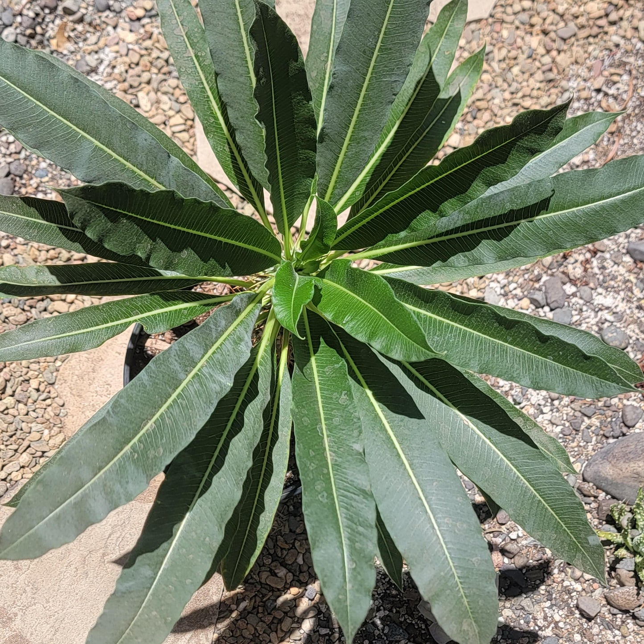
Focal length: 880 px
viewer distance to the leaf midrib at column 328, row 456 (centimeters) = 66.8
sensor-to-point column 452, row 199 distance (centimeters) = 67.8
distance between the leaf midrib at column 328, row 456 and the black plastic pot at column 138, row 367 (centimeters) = 30.6
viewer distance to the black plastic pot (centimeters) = 90.0
